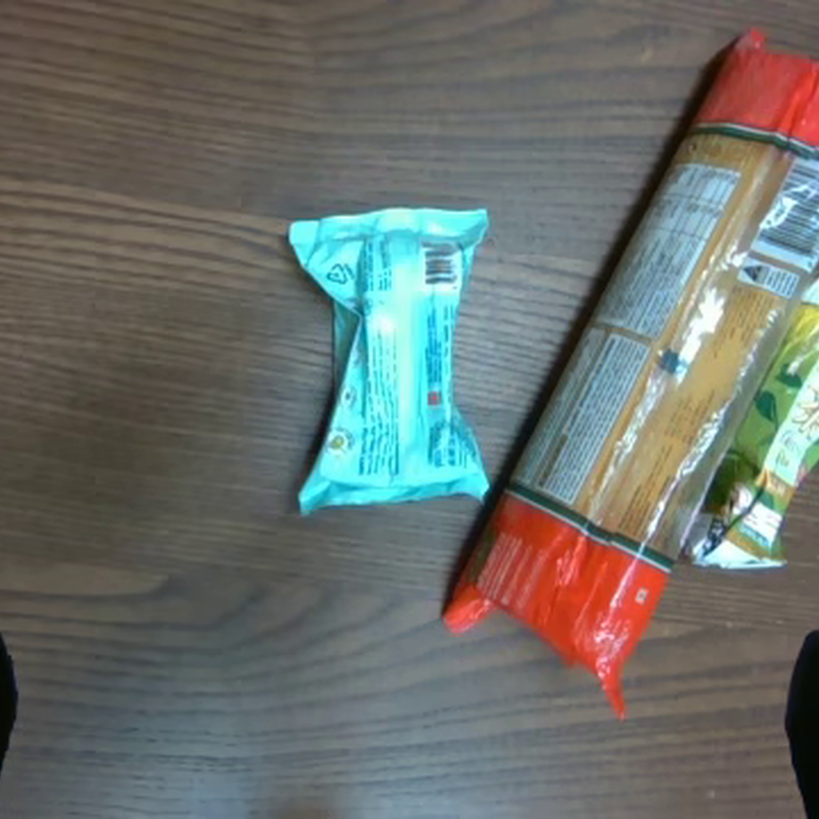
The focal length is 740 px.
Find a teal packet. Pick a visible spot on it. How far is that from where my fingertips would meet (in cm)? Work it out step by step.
Where the fingertips would meet: at (381, 673), depth ~ 9.5 cm
Teal packet: at (390, 258), depth ~ 30.2 cm
Forward = object depth - fingertip depth = 30.2 - 9.5 = 20.7 cm
Right of the fingertips ~ 0.1 cm
Down from the fingertips ~ -9.6 cm
Straight-line distance = sqrt(forward**2 + right**2 + down**2) = sqrt(20.7**2 + 0.1**2 + (-9.6)**2) = 22.8 cm
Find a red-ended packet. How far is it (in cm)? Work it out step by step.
Location: (572, 560)
Edge pixels: (545, 638), (808, 60)
Size in pixels = sqrt((808 - 545)**2 + (638 - 60)**2) = 635 px
Actual size ~ 26.5 cm
Depth = focal length * actual size / size in pixels = 740 * 26.5 / 635 = 30.9 cm
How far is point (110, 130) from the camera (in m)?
0.32
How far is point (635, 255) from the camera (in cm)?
32.5
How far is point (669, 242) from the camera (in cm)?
31.5
